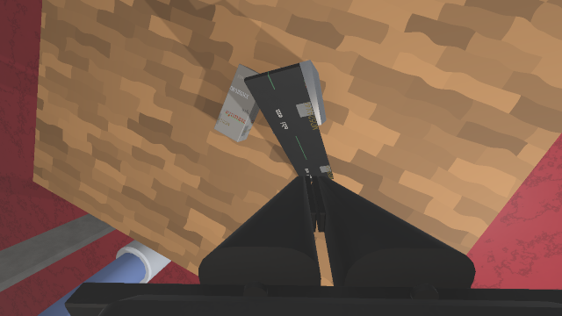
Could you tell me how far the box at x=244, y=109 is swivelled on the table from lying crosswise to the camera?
63°

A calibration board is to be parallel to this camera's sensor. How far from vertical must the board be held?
71°

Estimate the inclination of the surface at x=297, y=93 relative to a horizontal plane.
47°

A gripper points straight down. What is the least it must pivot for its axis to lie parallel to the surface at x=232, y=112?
90°

